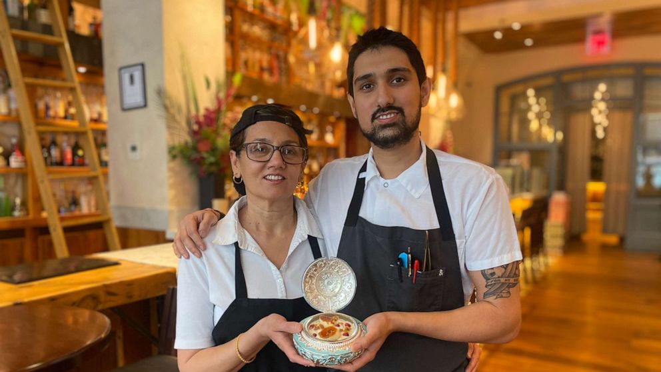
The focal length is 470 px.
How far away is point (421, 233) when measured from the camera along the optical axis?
52.7 inches

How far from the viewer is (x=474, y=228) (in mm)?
1317

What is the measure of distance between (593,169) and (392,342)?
1126 cm

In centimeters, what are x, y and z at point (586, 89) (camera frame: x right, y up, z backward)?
(529, 200, -960)

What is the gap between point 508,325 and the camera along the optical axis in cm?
127

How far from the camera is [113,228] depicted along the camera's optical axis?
352cm

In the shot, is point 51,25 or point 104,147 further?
point 104,147

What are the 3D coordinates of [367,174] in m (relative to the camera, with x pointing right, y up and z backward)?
(0.12, 0.04, -1.47)

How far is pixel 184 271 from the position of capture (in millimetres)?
1288

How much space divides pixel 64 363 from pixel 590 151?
10975 mm

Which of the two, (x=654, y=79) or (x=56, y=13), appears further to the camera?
(x=654, y=79)

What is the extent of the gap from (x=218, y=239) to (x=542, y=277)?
20.6 ft

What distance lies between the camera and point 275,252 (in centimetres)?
138

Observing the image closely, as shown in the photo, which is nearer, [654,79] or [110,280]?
[110,280]

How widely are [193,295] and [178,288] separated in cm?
5

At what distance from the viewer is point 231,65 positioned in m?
4.89

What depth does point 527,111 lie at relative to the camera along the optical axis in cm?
1016

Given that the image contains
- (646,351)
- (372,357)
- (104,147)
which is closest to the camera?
(372,357)

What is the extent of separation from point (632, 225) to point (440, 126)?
165 inches

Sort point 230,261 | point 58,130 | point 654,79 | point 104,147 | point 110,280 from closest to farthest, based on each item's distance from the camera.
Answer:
point 230,261 < point 110,280 < point 58,130 < point 104,147 < point 654,79

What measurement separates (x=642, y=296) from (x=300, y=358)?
5.98 meters

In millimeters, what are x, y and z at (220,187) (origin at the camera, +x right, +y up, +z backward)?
(-897, -14, -3785)

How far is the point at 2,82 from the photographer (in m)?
4.21
